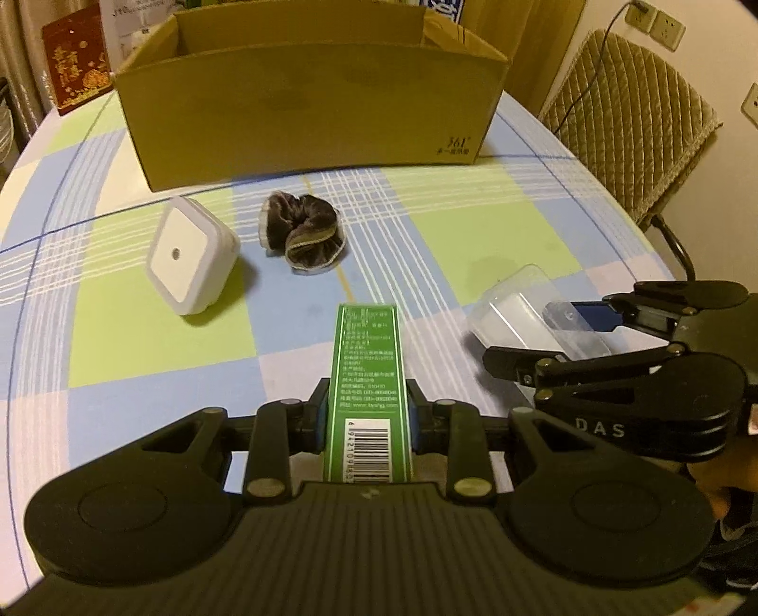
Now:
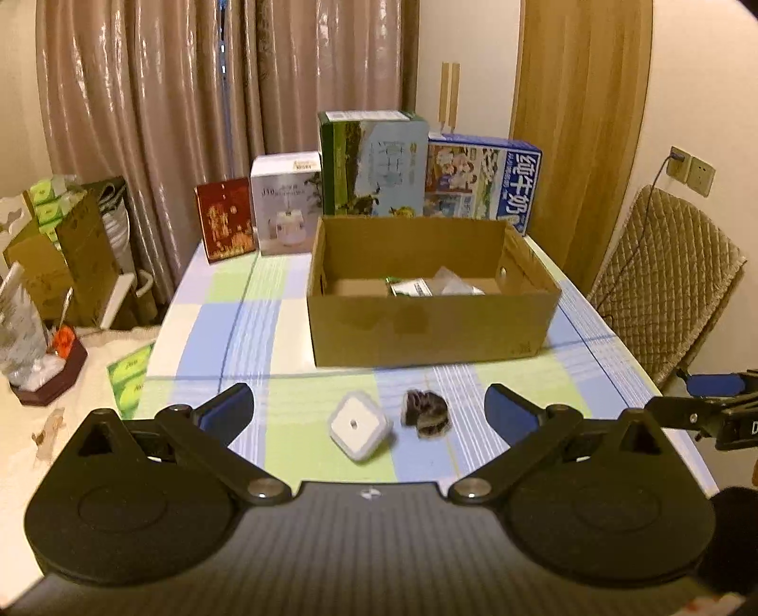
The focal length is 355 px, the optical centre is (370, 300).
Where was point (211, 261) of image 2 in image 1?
[62, 112]
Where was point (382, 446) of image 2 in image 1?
[230, 290]
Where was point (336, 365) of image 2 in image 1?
[178, 183]
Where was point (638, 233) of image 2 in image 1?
[589, 75]
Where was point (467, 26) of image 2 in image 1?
out of view
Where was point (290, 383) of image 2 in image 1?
[115, 219]
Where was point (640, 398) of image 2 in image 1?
[621, 234]
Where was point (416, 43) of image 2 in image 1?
out of view
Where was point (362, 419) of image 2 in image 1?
[187, 242]
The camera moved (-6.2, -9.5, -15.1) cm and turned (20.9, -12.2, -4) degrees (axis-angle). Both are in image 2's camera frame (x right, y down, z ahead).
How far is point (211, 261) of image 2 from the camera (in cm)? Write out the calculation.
In image 1: (62, 112)
Lens distortion: too large to triangulate
Depth by eye ≈ 67.5 cm
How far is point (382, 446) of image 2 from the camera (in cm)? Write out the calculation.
In image 1: (230, 290)
Lens distortion: too large to triangulate
Depth by eye ≈ 39.1 cm
